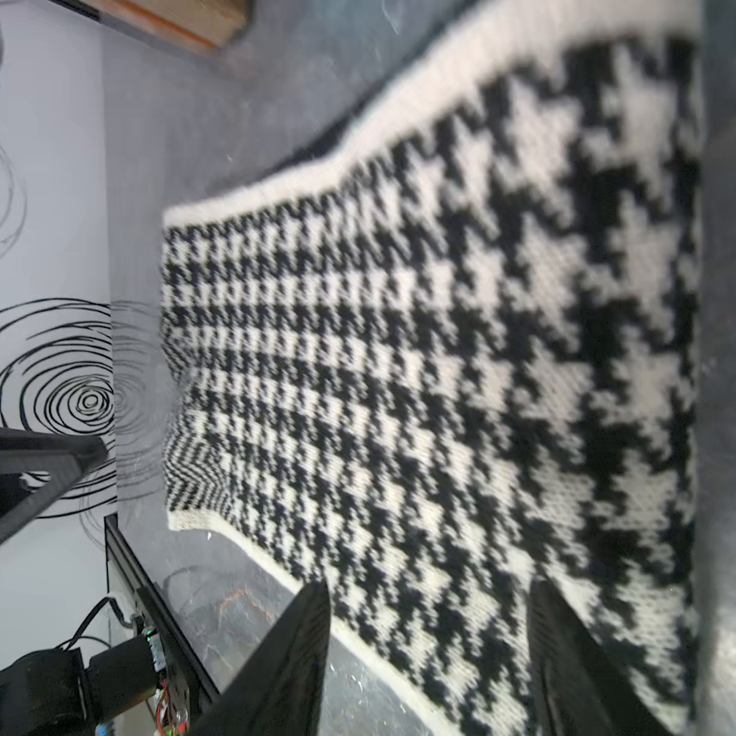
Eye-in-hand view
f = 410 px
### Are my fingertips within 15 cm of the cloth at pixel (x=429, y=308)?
yes

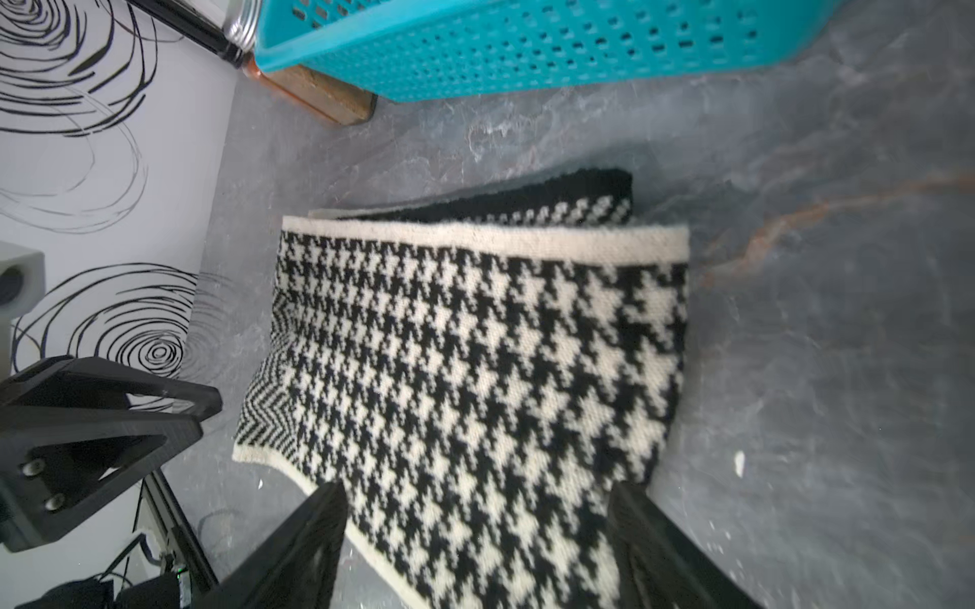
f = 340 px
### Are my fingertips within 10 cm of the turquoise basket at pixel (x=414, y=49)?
no

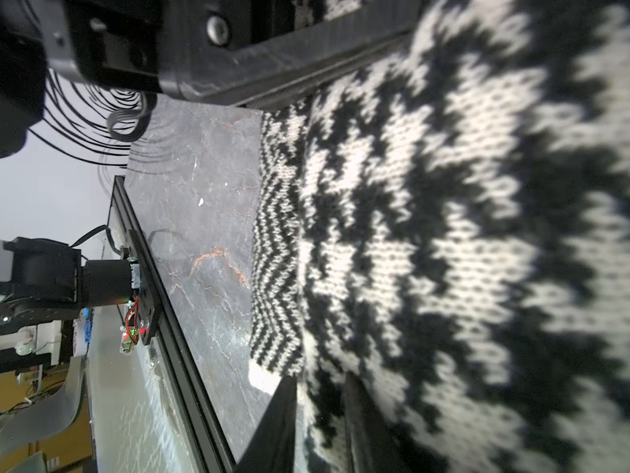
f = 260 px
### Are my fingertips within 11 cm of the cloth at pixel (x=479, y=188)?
yes

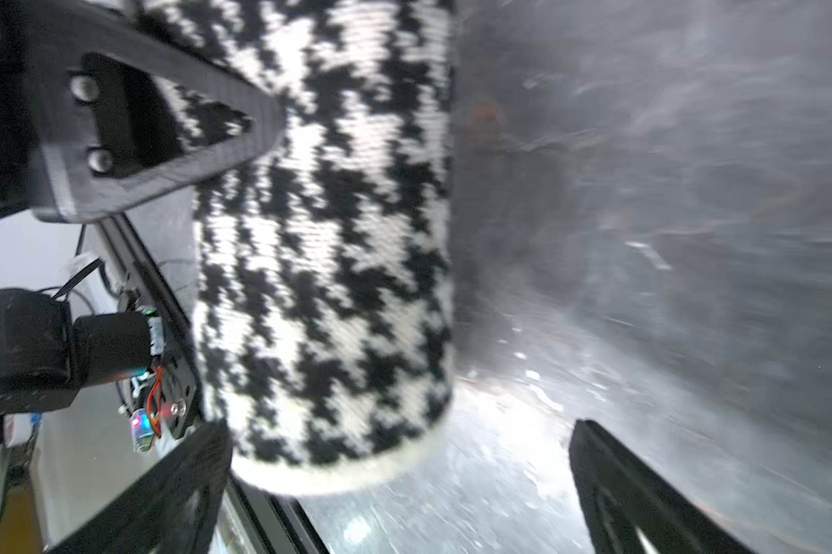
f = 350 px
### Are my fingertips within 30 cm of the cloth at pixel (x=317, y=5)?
yes

